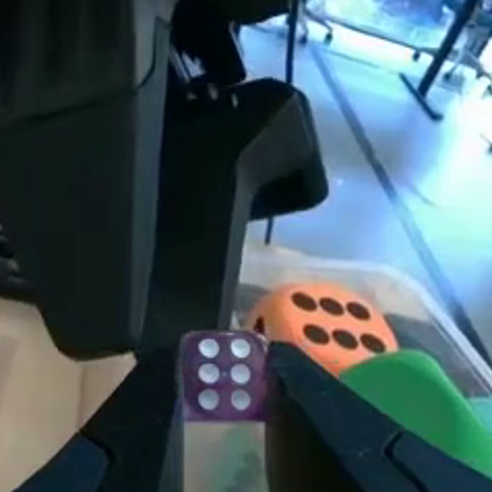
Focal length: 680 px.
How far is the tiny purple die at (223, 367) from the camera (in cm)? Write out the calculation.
True size ≈ 1.3 cm
Edge pixels: (223, 331), (223, 420)
Size in the image = 420 - 331 = 89 px
Distance = focal length × true size / size in the image = 680 × 1.3 / 89 = 9.9 cm
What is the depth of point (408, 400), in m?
0.28
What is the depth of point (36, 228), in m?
0.10
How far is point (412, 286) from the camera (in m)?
0.51
